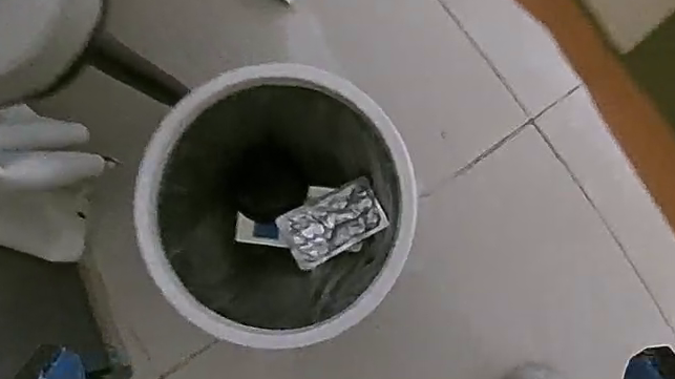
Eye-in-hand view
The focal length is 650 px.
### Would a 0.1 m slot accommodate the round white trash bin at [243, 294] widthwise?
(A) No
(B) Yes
(A)

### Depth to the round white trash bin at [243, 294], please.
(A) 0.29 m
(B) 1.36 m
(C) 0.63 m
(C)

